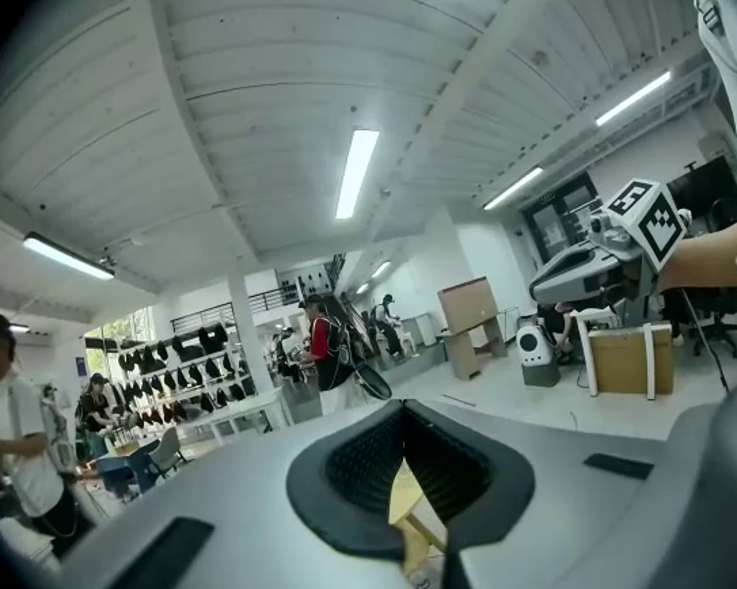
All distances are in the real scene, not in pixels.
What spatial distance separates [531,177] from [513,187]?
33.0cm

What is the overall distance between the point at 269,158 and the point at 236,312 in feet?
7.748

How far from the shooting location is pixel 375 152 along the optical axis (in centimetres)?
200.7

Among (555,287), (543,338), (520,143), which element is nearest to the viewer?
(555,287)

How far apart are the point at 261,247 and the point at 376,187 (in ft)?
6.681

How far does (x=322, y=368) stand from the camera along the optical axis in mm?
1901

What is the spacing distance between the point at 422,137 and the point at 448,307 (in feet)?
6.734

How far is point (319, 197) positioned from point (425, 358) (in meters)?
3.366

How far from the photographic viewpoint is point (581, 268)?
0.159m

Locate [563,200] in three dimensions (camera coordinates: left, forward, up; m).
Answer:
(-4.442, 3.289, 2.294)

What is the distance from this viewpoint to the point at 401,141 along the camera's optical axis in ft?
6.328

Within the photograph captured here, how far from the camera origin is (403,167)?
2256 mm

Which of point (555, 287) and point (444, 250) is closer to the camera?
point (555, 287)

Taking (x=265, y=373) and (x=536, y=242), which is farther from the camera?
(x=536, y=242)

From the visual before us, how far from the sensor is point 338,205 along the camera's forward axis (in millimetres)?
2120

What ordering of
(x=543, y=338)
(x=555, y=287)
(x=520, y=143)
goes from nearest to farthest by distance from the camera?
1. (x=555, y=287)
2. (x=543, y=338)
3. (x=520, y=143)

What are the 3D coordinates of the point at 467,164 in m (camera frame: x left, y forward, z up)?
(-1.421, 2.567, 1.968)

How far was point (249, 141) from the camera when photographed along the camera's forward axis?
1.414 m

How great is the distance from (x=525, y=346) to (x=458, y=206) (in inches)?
117.28

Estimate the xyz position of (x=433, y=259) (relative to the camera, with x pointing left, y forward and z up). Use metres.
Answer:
(-1.373, 4.188, 0.750)

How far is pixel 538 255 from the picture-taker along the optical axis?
4.167m

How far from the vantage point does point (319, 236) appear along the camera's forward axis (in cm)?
354.9

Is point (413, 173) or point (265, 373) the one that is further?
point (265, 373)
